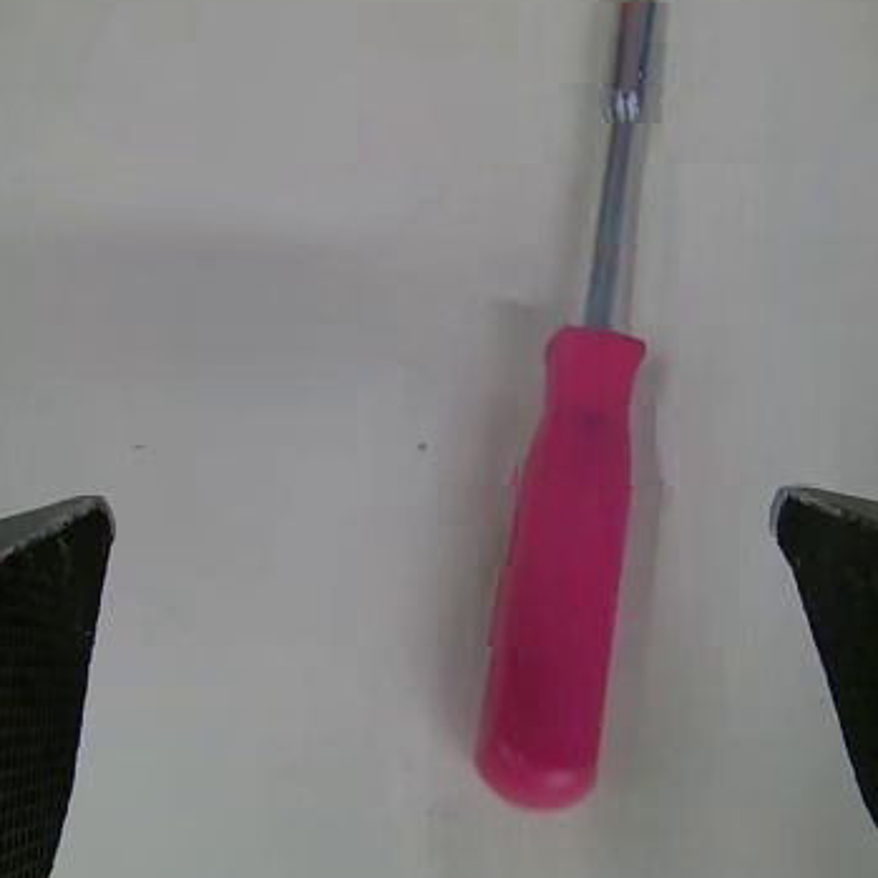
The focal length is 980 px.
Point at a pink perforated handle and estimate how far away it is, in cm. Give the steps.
Pixel: (567, 544)
Endpoints: (531, 807), (591, 330)
Size in the image = sqrt((591 - 531)**2 + (807 - 330)**2) = 481 px
Actual size ~ 8.8 cm
Distance = focal length * actual size / size in the image = 980 * 8.8 / 481 = 17.9 cm
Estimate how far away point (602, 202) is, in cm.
21.2
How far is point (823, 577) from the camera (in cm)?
9.3
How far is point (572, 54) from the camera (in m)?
0.224
